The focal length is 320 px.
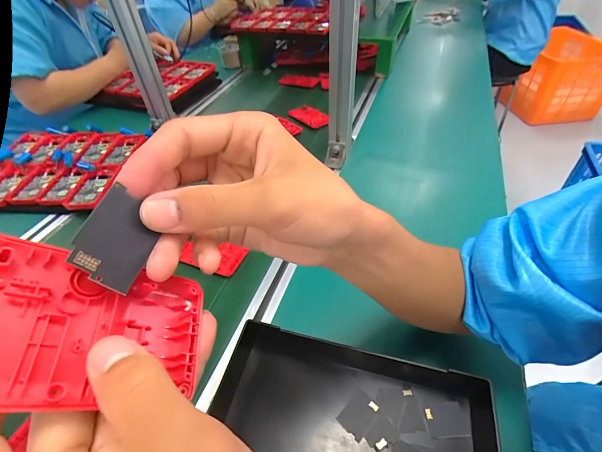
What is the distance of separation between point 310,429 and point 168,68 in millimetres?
1024

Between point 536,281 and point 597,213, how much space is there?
0.238 ft

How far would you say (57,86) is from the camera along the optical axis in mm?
819

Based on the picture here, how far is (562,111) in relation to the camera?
6.988 feet

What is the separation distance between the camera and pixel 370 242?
8.38 inches

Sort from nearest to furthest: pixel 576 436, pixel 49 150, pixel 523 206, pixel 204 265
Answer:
1. pixel 204 265
2. pixel 523 206
3. pixel 576 436
4. pixel 49 150

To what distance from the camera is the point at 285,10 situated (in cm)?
111.2

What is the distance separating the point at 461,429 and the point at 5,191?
2.795 ft

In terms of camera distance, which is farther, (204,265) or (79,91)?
(79,91)

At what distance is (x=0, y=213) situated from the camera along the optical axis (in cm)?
60.6

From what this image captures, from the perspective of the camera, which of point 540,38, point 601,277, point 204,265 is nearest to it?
point 204,265

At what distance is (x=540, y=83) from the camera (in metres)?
2.120

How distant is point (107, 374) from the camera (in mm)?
115

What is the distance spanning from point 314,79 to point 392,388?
86.9 centimetres

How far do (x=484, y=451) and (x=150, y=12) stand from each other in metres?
1.651

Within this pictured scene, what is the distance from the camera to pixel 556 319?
0.256m

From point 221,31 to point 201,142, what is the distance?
53.96 inches

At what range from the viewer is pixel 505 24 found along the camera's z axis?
1465 millimetres

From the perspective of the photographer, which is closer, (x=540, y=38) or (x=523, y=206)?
(x=523, y=206)

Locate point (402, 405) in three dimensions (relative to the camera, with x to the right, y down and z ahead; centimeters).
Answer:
(10.7, 18.8, 33.2)

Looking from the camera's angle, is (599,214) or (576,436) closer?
(599,214)

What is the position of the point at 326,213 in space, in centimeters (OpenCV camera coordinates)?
(1.4, -0.7, 17.4)

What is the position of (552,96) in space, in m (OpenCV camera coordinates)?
(1.677, -0.864, 2.112)
